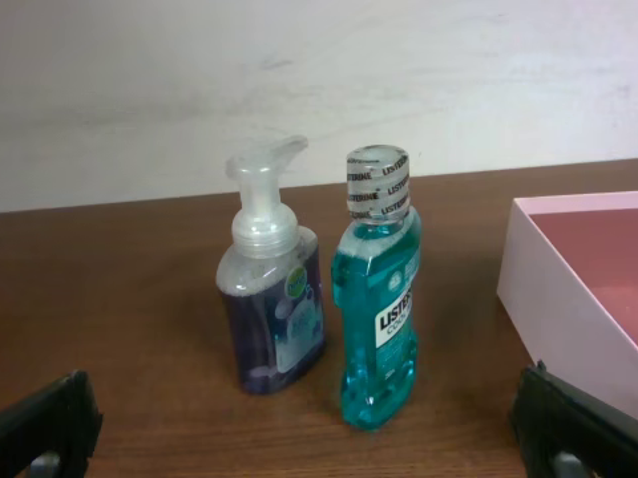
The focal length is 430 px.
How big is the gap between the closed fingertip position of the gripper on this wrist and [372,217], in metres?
0.133

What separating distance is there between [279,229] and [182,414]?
0.495 ft

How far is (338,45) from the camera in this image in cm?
53.9

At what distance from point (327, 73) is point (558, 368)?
43.2cm

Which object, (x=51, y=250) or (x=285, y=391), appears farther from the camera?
(x=51, y=250)

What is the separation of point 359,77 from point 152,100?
0.900 feet

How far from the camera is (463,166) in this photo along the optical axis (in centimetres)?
62.3

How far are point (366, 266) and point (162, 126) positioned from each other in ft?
1.544

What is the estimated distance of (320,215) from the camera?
0.542 m

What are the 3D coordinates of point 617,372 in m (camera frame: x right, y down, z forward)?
(0.147, 0.066, 0.214)

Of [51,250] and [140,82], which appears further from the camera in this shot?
[140,82]

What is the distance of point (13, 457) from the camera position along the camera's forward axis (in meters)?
0.068

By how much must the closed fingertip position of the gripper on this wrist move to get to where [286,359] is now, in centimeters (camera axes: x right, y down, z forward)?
(-1.9, 4.9, 20.1)

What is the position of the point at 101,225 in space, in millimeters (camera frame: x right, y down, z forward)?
(-291, -19, 568)

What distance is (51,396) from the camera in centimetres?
7.9

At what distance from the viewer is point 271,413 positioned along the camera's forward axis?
29.2 cm

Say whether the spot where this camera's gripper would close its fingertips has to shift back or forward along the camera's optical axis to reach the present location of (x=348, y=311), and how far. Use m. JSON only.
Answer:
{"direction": "forward", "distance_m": 0.133}

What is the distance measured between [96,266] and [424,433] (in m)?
0.389

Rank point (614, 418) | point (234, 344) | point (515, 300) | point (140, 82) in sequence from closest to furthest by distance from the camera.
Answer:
1. point (614, 418)
2. point (234, 344)
3. point (515, 300)
4. point (140, 82)

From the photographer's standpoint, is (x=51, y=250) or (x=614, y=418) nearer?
(x=614, y=418)

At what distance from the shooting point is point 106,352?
0.356 meters

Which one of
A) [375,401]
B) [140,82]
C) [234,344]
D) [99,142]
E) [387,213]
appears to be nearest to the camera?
[387,213]

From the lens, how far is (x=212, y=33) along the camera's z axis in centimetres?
52.8

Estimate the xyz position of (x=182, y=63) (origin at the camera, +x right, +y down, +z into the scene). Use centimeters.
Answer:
(-17.4, -22.4, 54.3)

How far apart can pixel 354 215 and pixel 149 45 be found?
0.450 metres

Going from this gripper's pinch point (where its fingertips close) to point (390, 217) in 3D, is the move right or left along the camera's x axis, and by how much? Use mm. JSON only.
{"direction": "right", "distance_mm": 39}

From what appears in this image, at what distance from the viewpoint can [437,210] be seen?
53.0 centimetres
